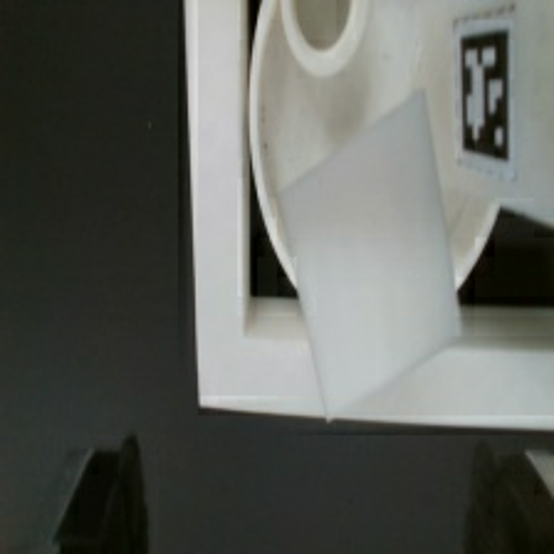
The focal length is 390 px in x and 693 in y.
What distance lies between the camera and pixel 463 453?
0.677 ft

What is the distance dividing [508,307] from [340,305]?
0.428 feet

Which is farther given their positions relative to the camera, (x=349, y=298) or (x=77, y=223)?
(x=77, y=223)

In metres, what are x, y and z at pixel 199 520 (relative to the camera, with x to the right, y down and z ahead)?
(-0.046, 0.078, 0.218)

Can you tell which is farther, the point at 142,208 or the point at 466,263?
the point at 142,208

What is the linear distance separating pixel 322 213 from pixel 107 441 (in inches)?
6.61

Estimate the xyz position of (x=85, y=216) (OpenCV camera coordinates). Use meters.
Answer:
(-0.095, -0.015, 0.191)

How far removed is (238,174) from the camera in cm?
15.5

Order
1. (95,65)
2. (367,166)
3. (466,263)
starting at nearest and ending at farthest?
(367,166)
(466,263)
(95,65)

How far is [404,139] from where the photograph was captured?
0.296 ft

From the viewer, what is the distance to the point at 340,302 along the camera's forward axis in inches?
3.80

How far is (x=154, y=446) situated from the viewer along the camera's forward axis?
0.693 ft

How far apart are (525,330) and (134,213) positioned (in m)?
0.182

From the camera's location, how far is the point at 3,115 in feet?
0.602

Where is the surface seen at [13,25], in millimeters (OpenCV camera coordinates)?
(-121, -63, 176)

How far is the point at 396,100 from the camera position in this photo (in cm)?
16.8

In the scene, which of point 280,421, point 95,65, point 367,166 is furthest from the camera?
point 280,421

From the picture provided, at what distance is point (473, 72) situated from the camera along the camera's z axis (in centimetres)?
12.0

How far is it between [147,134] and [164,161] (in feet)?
0.034

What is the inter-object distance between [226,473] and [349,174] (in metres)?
0.150

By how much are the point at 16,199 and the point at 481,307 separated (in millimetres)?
227

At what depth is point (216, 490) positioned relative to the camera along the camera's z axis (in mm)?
215
